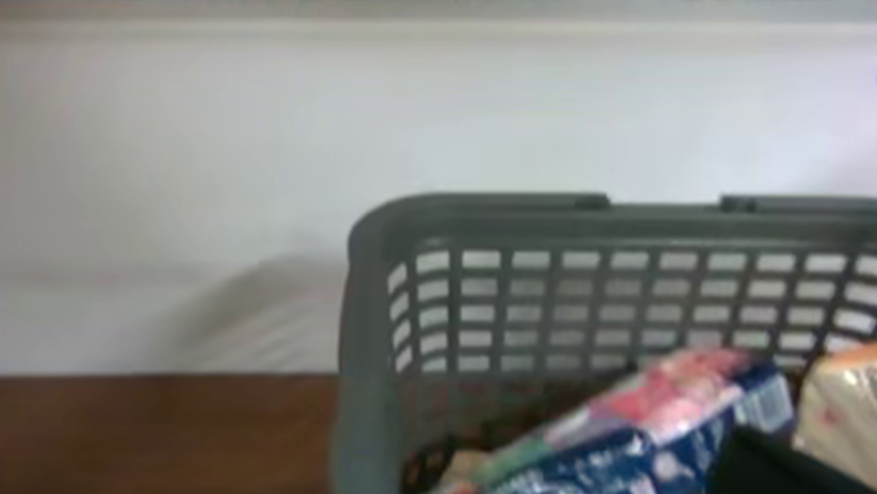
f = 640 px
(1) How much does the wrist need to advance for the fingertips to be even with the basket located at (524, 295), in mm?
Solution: 341
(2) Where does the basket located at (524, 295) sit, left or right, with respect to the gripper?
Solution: right
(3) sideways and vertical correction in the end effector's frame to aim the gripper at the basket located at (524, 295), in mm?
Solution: right: 103; down: 177
